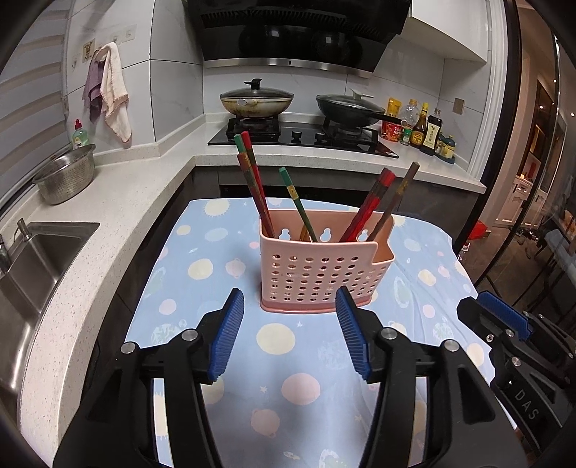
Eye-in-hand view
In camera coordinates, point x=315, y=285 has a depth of 0.284 m.
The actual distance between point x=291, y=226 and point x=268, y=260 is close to 0.063 m.
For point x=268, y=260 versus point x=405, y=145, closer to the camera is point x=268, y=260.
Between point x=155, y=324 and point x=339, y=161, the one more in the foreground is point x=155, y=324.
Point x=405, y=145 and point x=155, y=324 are 1.314 m apart.
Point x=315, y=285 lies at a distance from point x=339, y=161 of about 0.536 m.
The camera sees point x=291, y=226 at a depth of 0.295 m.
